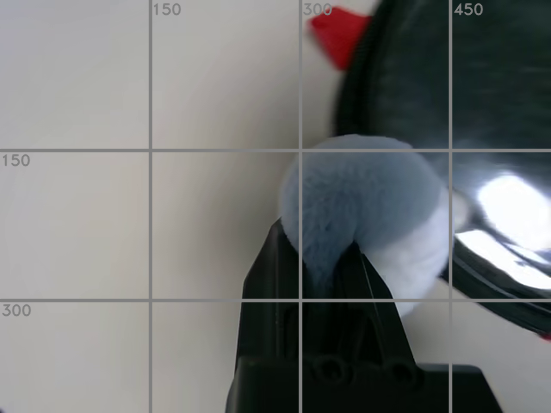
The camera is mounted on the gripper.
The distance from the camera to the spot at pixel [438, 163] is 19.1cm.
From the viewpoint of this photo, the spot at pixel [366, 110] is 20.1cm away.
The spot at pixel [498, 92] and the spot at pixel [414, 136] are 5.0cm apart.
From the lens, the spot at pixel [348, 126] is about 20.2cm away.
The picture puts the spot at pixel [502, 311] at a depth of 17.9cm.
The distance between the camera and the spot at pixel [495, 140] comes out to 18.6cm.
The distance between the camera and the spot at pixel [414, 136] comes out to 19.5cm.
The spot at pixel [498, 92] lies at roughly 18.7cm from the camera.
